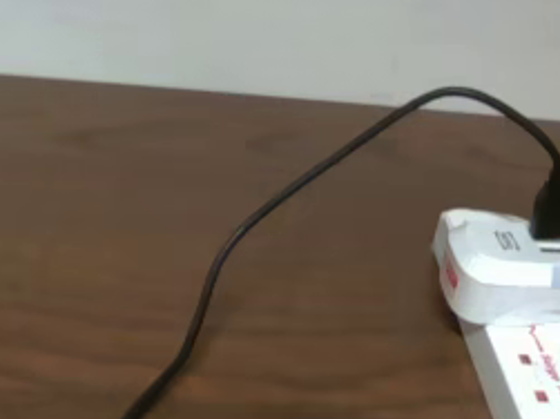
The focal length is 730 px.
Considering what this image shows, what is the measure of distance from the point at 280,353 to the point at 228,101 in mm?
298

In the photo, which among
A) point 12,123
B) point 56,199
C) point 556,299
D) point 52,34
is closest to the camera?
point 556,299

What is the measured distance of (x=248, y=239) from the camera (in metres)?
0.429

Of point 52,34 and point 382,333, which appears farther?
point 52,34

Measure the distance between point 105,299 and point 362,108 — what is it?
1.048 feet

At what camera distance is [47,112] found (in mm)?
551

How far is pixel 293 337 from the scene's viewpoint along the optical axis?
14.17 inches

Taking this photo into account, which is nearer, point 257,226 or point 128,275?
point 128,275

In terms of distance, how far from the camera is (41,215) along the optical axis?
0.429 metres

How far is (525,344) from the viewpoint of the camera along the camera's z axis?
0.326 metres

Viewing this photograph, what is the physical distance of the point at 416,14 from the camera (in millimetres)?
584

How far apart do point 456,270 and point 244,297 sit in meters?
0.110

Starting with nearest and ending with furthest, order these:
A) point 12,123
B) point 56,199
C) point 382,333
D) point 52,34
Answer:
point 382,333 → point 56,199 → point 12,123 → point 52,34

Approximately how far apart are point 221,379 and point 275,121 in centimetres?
28.3

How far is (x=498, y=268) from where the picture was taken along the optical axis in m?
0.334

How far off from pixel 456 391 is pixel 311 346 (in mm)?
70

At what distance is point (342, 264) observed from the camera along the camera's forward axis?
41.6 cm

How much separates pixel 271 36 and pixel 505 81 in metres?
0.200

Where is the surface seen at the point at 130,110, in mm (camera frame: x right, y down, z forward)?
(-119, -79, 568)

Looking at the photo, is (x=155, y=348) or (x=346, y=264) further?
(x=346, y=264)

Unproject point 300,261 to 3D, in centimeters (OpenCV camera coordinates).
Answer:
(1.1, 3.0, 41.5)

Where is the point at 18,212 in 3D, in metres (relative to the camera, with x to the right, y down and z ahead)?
(-0.158, 0.002, 0.430)

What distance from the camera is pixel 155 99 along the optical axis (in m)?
0.589
